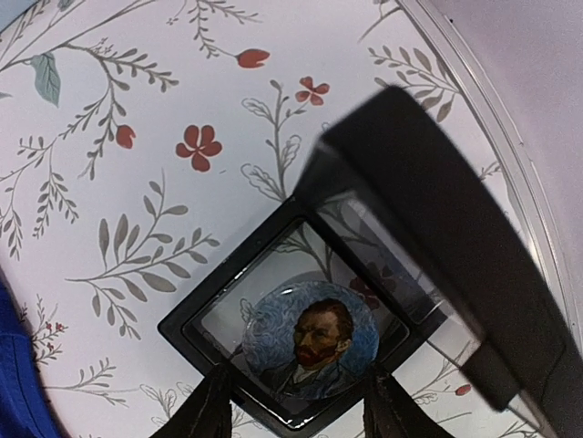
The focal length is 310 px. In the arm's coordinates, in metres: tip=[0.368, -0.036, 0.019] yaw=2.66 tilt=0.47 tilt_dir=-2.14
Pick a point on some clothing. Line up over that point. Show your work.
Clothing: at (332, 379)
Going straight down, the gripper lands at: (296, 376)
Offset right in the picture ≈ 0.012 m
Offset up in the picture ≈ 0.001 m
Picture right, in the arm's axes = (cos(yaw), sin(yaw)) = (cos(2.66), sin(2.66)) = (-0.886, 0.463)
Picture up, in the arm's axes = (-sin(yaw), cos(yaw)) = (-0.463, -0.886)
Move = offset right × picture right + offset up × picture up = 0.012 × (-0.886, 0.463) + 0.001 × (-0.463, -0.886) = (-0.011, 0.005) m
Target = tip + move = (0.368, -0.036) + (-0.011, 0.005) = (0.357, -0.031) m
Length of the move = √((-0.011)² + 0.005²) = 0.012 m
Lined up before moving (within 0.02 m)? 0.012 < 0.02, so yes
